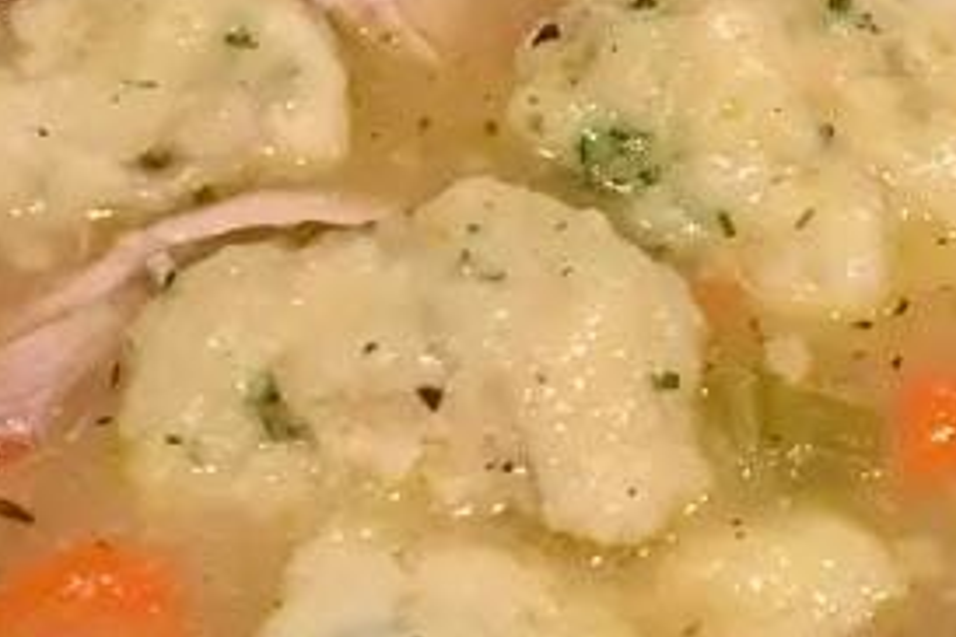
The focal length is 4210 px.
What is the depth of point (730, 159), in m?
0.399
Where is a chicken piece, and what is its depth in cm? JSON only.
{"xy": [99, 320], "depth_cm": 39.2}
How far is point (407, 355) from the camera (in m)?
0.380
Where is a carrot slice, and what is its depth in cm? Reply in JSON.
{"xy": [82, 617], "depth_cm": 37.5}
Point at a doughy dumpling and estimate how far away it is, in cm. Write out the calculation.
Pixel: (425, 369)
Endpoints: (124, 369), (698, 369)
Size in pixels = 698 - 124 = 574 px
Physical size ~ 5.2 cm
Distance = focal length * physical size / size in pixels = 4210 * 5.2 / 574 = 38.1 cm
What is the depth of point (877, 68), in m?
0.406
